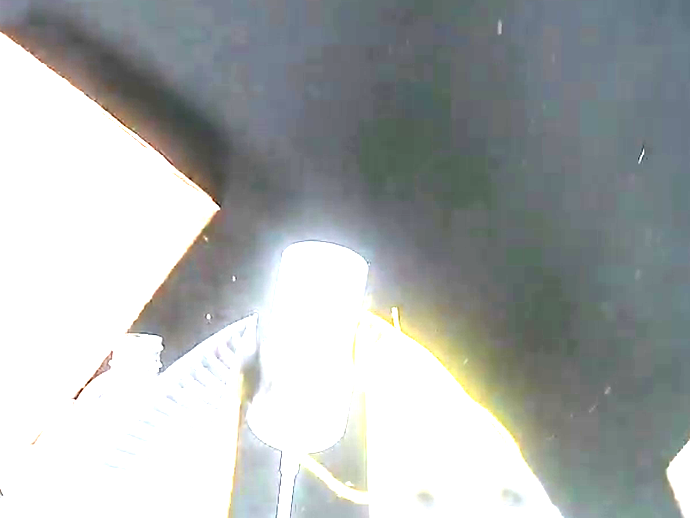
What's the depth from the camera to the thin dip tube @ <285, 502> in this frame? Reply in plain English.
The distance between the lens and the thin dip tube @ <285, 502> is 22.7 centimeters.
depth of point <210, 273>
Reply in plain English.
Seen from the camera, point <210, 273> lies at a depth of 24.7 centimeters.
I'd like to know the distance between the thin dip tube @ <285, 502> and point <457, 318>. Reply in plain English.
The Euclidean distance from the thin dip tube @ <285, 502> to point <457, 318> measures 11.0 centimeters.
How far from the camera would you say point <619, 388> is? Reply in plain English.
The distance between the lens and point <619, 388> is 22.1 centimeters.
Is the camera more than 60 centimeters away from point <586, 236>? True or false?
false
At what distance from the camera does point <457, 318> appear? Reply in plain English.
The depth at point <457, 318> is 23.2 centimeters.
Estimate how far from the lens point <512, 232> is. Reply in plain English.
The distance between the lens and point <512, 232> is 23.5 centimeters.
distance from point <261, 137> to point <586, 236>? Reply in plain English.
Point <261, 137> and point <586, 236> sit about 15.5 centimeters from each other.
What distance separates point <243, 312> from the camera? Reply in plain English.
Seen from the camera, point <243, 312> lies at a depth of 24.3 centimeters.
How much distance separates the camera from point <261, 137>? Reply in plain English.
The depth at point <261, 137> is 25.4 centimeters.
